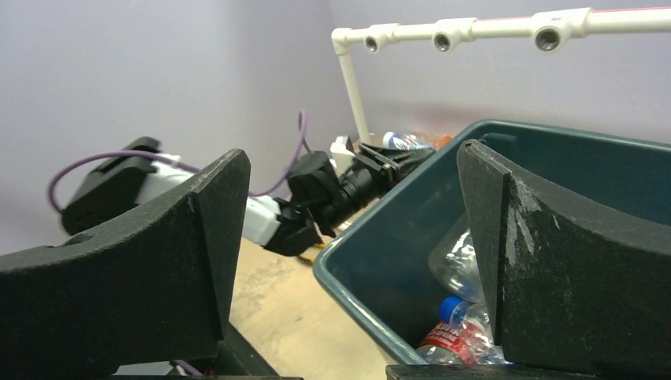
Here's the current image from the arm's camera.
How far is the spot at (150, 235) located from the spot at (474, 203) in millimeters? Format: JSON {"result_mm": 100}
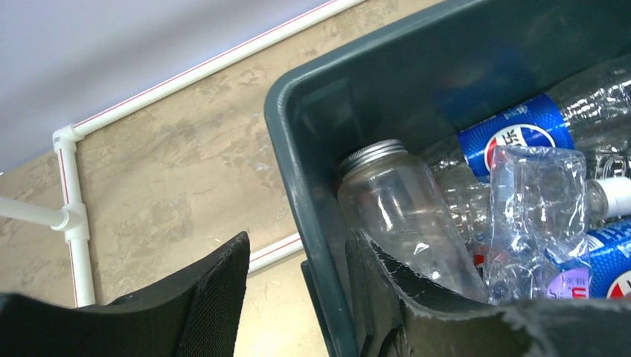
How far is the spot at (108, 314) located from the spot at (271, 214) in millimeters? Format: JSON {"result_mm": 481}
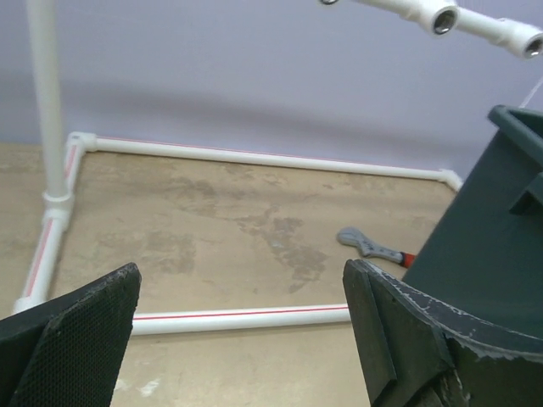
How far is the spot at (231, 362) located from the spot at (396, 58) in millimeters? Format: JSON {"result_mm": 632}
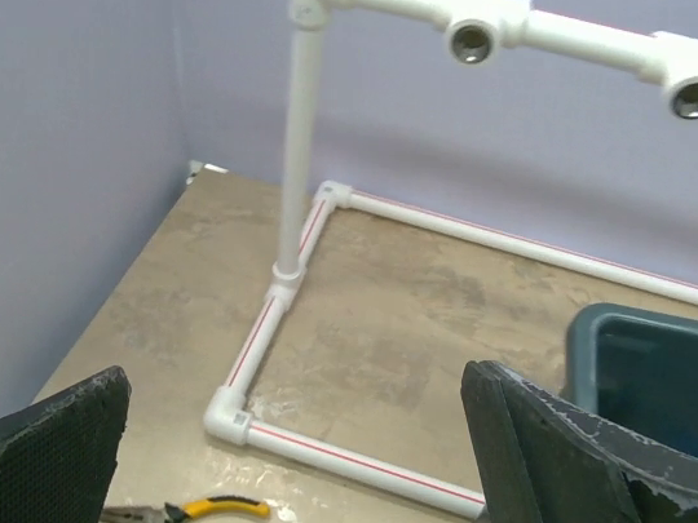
How far is the spot at (517, 54) located from the spot at (350, 358) in millimeters? Format: JSON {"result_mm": 392}
